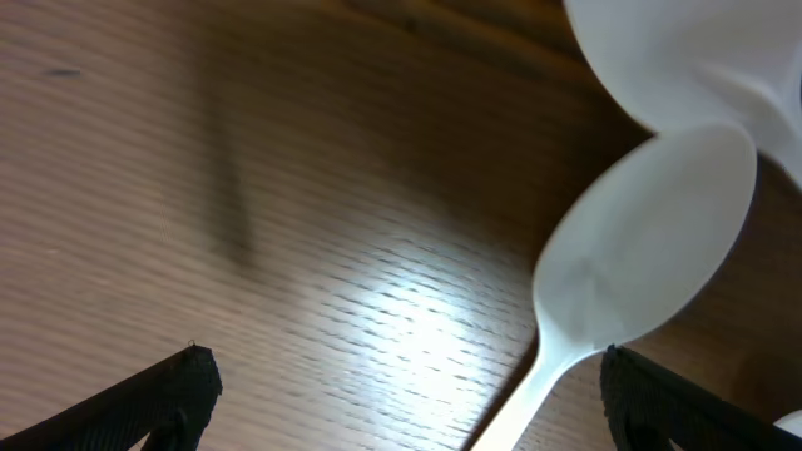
[request] Would lifting the white plastic utensil at (694,60) straight up in the picture leave it on the left side of the image?
[reply] no
[request] After flipping this image so top swaps with bottom, is the white plastic utensil at (694,60) on the left or right?
[reply] right
